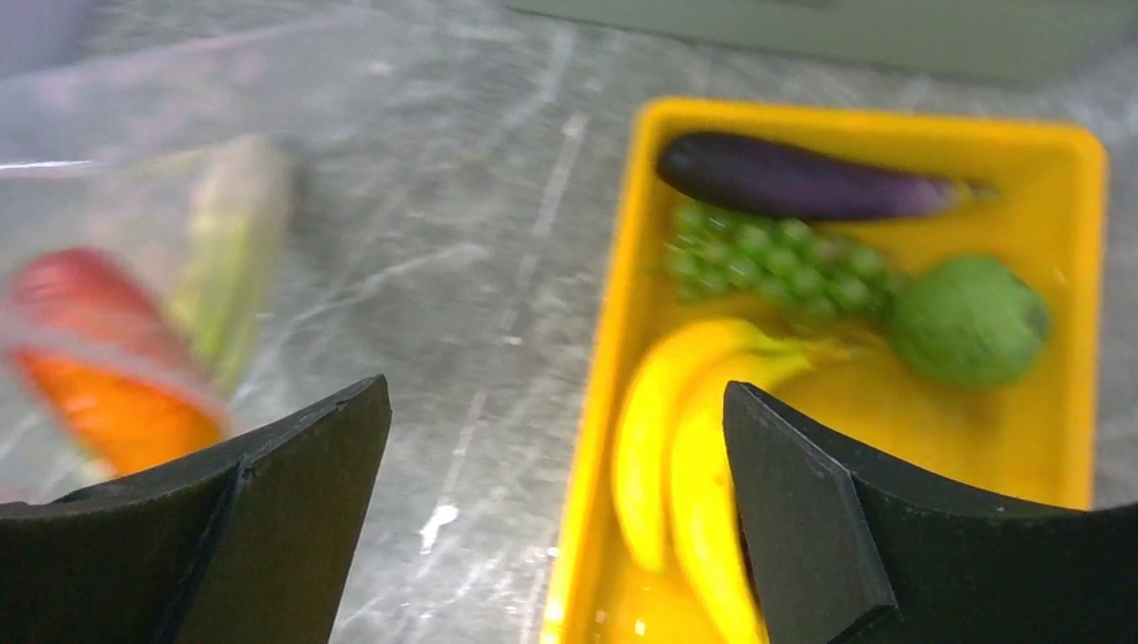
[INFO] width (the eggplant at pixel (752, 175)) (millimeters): 38
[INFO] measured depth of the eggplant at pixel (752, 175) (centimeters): 33.5
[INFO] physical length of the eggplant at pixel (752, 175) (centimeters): 16.8
